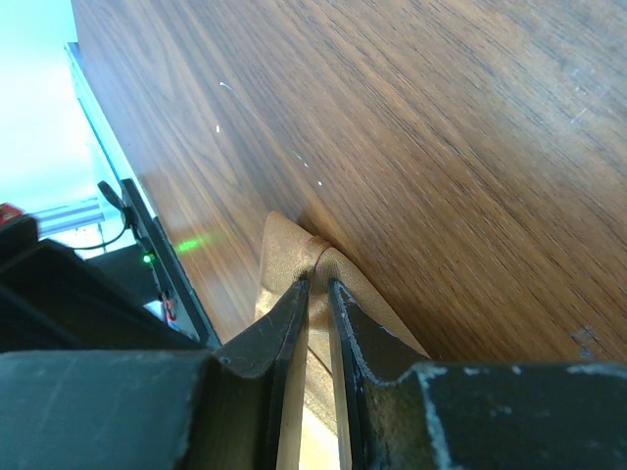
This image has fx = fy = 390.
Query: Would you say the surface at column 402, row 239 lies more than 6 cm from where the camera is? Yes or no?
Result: yes
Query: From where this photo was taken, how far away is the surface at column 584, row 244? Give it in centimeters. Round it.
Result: 8 cm
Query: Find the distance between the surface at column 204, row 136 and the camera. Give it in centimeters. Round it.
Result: 22 cm
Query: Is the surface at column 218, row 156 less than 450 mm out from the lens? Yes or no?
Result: yes
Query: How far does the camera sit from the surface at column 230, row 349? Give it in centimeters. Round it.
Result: 8 cm
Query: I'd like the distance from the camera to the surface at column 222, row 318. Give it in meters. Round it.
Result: 0.30 m
